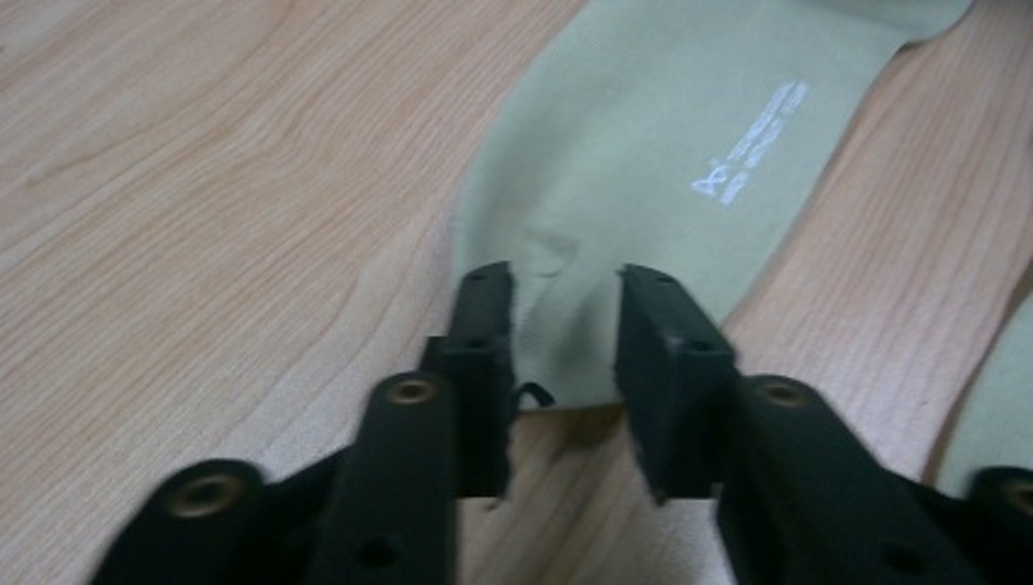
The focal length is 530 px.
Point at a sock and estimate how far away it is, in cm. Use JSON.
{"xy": [678, 108], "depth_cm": 12.8}
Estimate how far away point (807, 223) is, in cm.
12.6
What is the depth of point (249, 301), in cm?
12.5
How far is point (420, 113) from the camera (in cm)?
14.7
